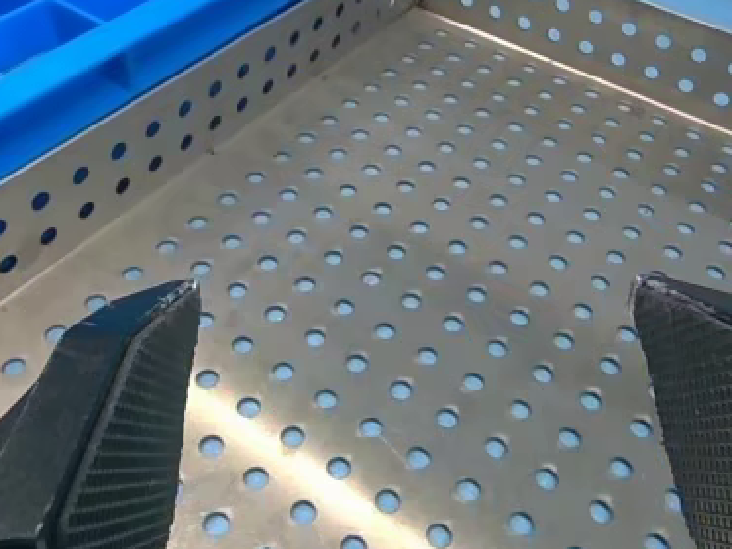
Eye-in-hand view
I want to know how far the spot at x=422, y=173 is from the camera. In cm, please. 29.7 cm
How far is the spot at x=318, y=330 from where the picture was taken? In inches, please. 9.5 in
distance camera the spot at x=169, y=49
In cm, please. 25.3 cm
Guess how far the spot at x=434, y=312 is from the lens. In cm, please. 25.3 cm
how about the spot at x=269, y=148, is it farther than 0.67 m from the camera No
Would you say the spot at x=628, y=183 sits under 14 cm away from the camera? No
